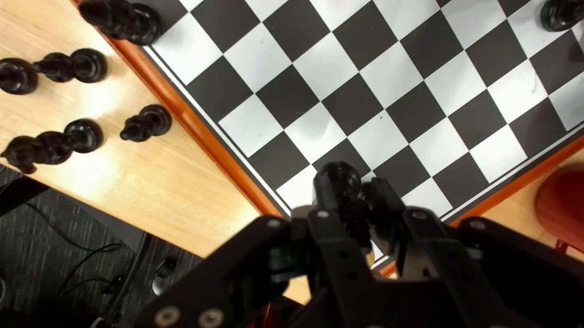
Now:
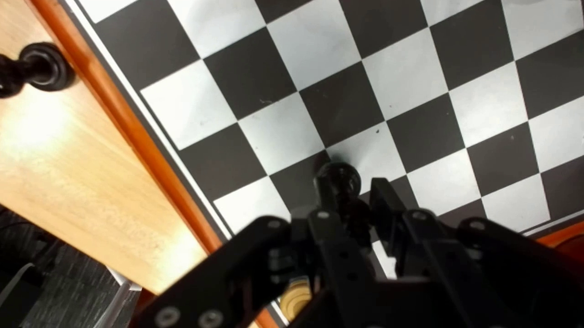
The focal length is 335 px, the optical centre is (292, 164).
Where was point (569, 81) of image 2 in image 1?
[508, 55]
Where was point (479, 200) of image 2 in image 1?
[468, 153]
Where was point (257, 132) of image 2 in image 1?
[298, 135]
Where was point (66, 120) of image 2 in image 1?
[168, 154]
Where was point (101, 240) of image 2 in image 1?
[199, 237]
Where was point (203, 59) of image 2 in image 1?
[255, 93]
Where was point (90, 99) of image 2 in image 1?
[184, 136]
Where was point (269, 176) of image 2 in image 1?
[312, 164]
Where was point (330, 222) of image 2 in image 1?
on the gripper
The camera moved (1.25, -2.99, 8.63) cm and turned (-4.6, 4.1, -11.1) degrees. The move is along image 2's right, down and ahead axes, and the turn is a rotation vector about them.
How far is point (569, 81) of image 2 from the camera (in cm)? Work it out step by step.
Same point in image 1: (508, 55)
Lens distortion: small
With the camera's turn undone = (508, 55) rotated by (4.6, -4.1, 11.1) degrees = (499, 71)
Shift in x = 499 - 569 = -70 px
Pixels from centre = 499 - 292 = 207 px
Depth = (focal length × move right - pixels from centre × move ahead) / shift = (335 × 1.25 - 207 × 8.63) / (-70) = (418.75 - 1786.41) / (-70) = -1367.66 / (-70) = 19.5 cm
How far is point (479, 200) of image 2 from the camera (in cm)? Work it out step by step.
Same point in image 1: (468, 153)
Lens distortion: small
With the camera's turn undone = (468, 153) rotated by (4.6, -4.1, 11.1) degrees = (440, 158)
Shift in y = 158 - 200 = -42 px
Pixels from centre = 158 - 164 = -6 px
Depth = (focal length × move down - pixels from centre × move ahead) / shift = (335 × (-2.99) - (-6) × 8.63) / (-42) = (-1001.65 - (-51.78)) / (-42) = -949.87 / (-42) = 22.6 cm
